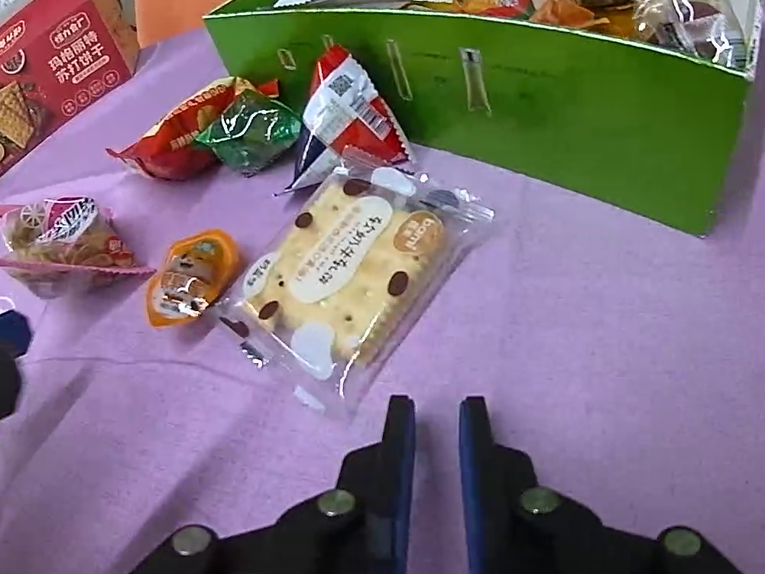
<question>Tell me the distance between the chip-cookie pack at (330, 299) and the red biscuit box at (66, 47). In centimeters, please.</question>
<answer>45.7 centimeters</answer>
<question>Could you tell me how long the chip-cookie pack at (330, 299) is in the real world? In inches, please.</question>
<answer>3.3 inches</answer>
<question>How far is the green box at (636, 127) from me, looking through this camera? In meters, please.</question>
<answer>0.133 meters</answer>
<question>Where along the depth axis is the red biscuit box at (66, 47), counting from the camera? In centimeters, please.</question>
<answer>31.8 centimeters</answer>
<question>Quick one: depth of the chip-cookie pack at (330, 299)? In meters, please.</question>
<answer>0.147 meters</answer>
